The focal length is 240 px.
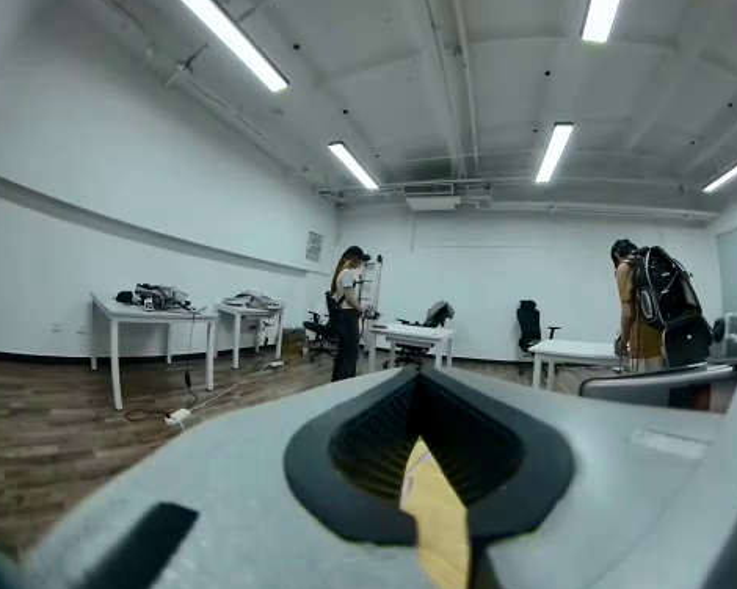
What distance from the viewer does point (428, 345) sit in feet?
7.547

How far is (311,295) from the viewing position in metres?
4.688

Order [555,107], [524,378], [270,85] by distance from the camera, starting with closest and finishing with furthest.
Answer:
[270,85], [555,107], [524,378]

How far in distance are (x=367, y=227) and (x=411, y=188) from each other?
1312 mm

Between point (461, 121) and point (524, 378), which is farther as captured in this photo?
point (524, 378)

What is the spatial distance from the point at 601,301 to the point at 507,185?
8.690 feet

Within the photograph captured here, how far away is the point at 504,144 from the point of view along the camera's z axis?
107.48 inches

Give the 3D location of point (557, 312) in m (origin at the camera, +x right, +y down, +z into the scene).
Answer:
(3.101, 0.413, 3.217)

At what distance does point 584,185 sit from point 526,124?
6.351 feet

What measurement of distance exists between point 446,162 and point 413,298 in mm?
2503

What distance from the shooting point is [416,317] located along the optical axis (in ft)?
13.993

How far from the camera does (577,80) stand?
4.244ft

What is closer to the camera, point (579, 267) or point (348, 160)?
point (348, 160)

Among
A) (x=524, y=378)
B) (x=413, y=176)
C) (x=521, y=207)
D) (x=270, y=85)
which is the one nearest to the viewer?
(x=270, y=85)

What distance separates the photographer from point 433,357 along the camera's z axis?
401.7 centimetres

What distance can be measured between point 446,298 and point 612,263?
3.081 metres

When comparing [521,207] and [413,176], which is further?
[413,176]

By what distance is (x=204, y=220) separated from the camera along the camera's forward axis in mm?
2648

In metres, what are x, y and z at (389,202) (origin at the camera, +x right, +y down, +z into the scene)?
(0.405, -1.894, 4.630)

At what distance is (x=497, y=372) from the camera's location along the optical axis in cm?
317.8

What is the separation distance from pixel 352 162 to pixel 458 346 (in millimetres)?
3387

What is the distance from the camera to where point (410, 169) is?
3792 mm

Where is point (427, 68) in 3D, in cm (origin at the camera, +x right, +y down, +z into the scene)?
(49.5, -220.9, 162.9)
